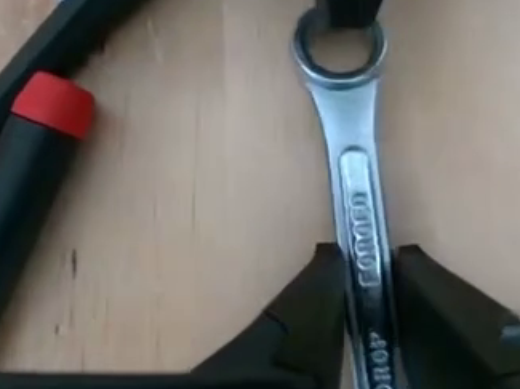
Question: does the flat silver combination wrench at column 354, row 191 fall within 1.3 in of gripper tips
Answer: Yep.

